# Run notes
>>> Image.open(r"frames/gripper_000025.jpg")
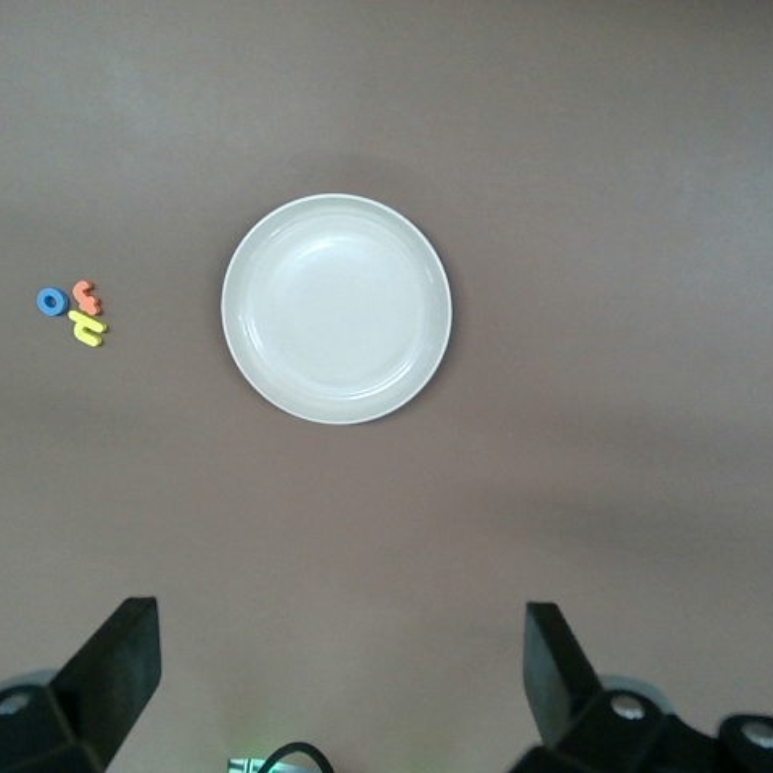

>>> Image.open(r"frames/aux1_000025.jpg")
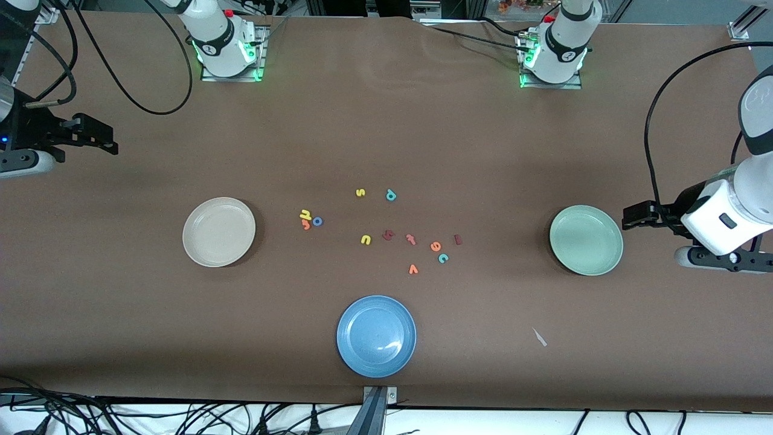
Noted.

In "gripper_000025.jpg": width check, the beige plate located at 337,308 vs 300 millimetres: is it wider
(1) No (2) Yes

1

